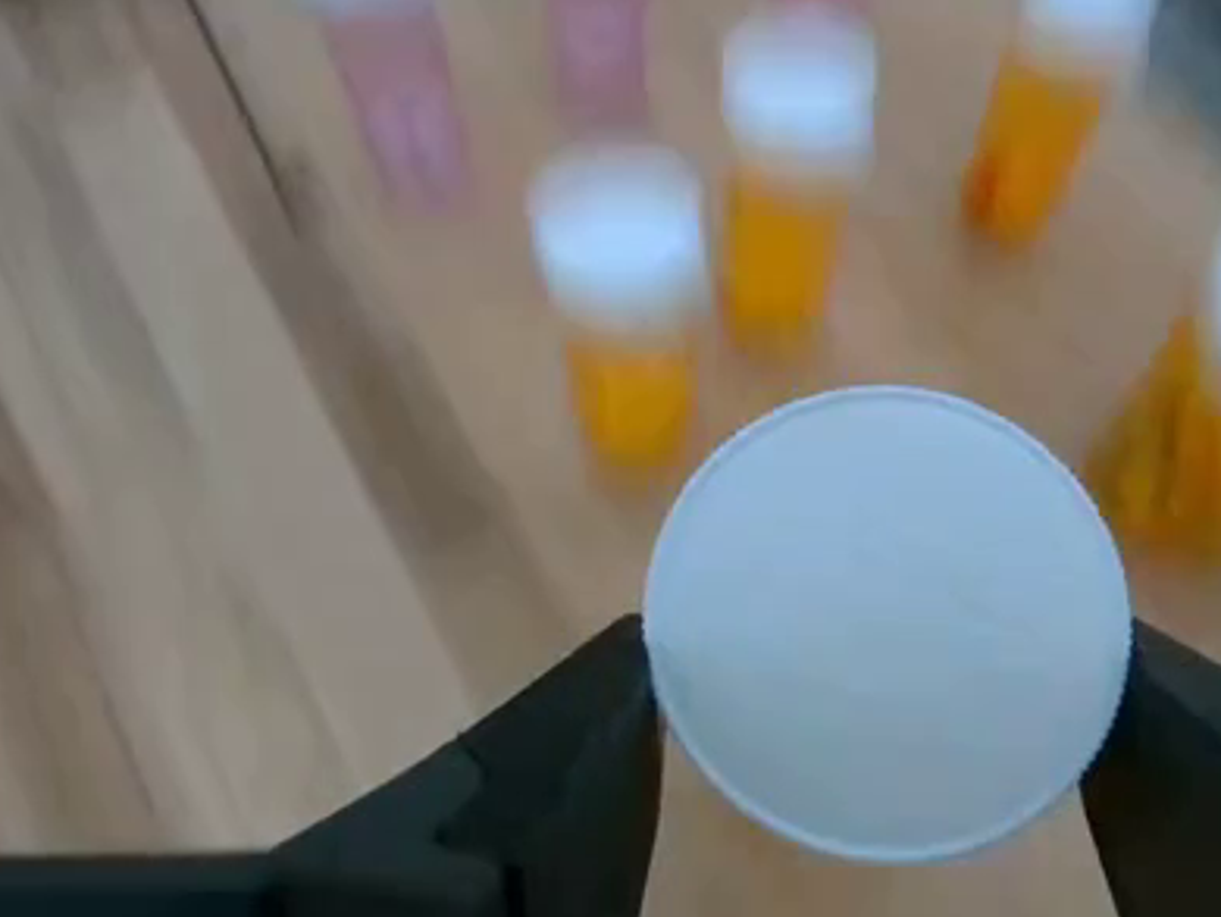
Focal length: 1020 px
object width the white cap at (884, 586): 4.4cm.
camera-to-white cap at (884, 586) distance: 9.5cm.
